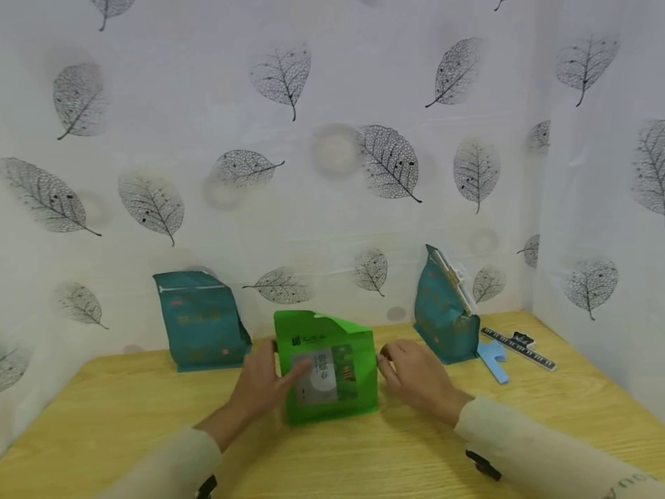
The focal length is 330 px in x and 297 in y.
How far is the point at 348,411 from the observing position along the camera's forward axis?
0.52 m

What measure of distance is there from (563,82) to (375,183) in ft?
1.12

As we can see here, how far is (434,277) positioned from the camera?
649mm

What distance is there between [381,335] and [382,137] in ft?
1.46

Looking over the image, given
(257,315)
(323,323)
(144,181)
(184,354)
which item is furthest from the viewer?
(257,315)

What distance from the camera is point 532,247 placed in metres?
0.72

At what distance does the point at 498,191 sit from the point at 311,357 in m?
0.49

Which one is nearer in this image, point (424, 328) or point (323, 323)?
point (323, 323)

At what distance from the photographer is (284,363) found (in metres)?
0.49

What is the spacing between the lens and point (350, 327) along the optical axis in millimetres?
467

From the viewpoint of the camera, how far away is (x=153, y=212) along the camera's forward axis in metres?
0.58

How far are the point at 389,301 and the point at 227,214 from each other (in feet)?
1.28

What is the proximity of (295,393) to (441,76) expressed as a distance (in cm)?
60.1

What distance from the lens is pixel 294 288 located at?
0.68 m

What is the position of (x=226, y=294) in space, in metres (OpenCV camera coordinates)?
(-0.203, 0.095, 0.626)

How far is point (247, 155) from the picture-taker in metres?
0.55

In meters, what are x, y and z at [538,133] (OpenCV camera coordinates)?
(0.393, -0.245, 0.620)

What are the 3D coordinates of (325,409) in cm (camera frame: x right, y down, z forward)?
(-1.1, 27.5, 50.7)

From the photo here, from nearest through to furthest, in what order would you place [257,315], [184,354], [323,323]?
[323,323] < [184,354] < [257,315]

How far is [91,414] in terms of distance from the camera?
0.56 meters

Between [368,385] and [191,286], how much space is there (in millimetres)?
372

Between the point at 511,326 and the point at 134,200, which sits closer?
the point at 134,200

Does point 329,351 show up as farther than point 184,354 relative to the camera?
No
